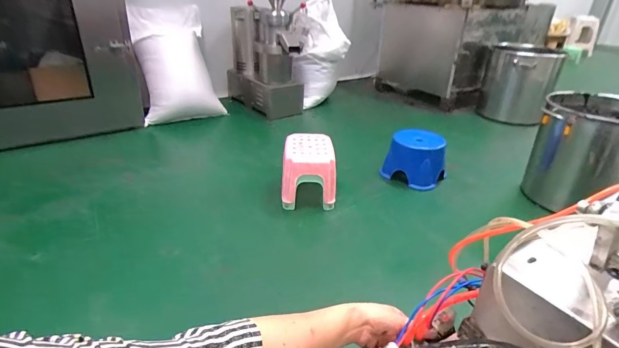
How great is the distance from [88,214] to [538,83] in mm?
2389

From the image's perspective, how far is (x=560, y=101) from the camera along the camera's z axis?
1.425m

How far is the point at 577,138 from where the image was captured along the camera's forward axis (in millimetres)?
1276

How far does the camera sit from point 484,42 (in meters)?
2.240

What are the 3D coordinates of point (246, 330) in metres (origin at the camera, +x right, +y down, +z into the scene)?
(-0.064, 0.160, 0.367)

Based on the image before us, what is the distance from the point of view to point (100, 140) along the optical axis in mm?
1924

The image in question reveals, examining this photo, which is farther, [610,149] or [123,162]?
[123,162]

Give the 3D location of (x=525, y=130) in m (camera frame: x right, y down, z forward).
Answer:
(1.204, -0.244, 2.009)

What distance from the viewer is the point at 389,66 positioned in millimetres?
2671

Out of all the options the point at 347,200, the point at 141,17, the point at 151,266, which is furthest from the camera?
the point at 141,17

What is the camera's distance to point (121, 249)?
1.164 meters

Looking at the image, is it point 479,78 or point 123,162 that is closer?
point 123,162

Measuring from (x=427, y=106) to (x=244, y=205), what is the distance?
164.1 cm

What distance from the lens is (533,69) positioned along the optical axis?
203.8 centimetres

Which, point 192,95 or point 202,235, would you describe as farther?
point 192,95

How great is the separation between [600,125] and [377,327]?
121.0 centimetres

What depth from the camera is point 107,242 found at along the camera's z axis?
116.8 centimetres

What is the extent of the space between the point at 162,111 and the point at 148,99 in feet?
0.556

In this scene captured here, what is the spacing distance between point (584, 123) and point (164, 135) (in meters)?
1.947

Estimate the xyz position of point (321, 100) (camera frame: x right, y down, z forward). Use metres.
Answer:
(0.085, -0.504, 2.483)

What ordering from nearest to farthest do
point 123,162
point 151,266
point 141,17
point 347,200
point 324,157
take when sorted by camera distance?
point 151,266, point 324,157, point 347,200, point 123,162, point 141,17

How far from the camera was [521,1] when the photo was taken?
6.960 feet

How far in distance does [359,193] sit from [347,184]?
0.071 meters
